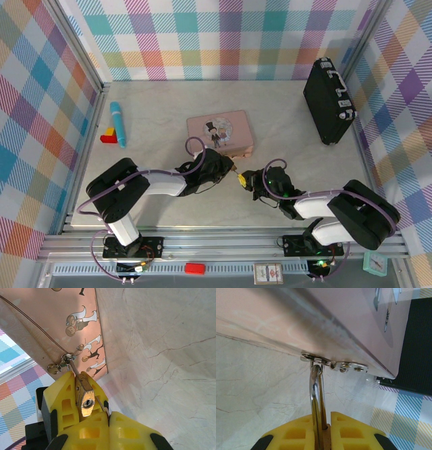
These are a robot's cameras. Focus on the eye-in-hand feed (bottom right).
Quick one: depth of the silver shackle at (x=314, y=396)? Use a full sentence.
The depth of the silver shackle at (x=314, y=396) is 2.7 in.
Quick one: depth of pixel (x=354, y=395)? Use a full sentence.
The depth of pixel (x=354, y=395) is 12.3 in.
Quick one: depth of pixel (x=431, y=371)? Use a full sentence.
The depth of pixel (x=431, y=371) is 14.5 in.
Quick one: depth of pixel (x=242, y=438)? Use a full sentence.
The depth of pixel (x=242, y=438) is 4.1 in.
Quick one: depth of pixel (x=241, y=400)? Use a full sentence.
The depth of pixel (x=241, y=400) is 3.9 in.
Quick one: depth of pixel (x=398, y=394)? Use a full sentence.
The depth of pixel (x=398, y=394) is 22.8 in.
